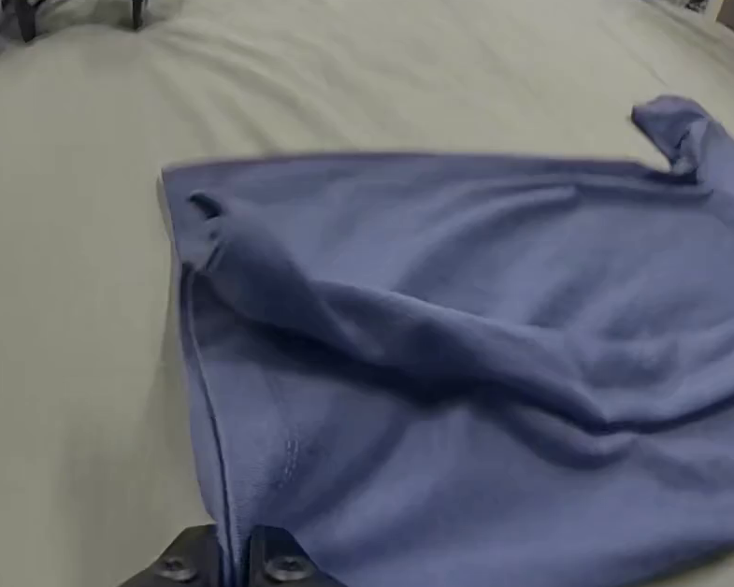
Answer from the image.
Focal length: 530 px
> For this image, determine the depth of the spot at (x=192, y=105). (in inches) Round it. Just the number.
15
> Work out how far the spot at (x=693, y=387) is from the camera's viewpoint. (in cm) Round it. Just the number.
27
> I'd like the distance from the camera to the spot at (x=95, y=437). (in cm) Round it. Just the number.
21
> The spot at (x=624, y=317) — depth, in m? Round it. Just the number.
0.31
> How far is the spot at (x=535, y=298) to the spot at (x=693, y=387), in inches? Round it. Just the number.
4
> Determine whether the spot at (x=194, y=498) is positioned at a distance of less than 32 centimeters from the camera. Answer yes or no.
yes
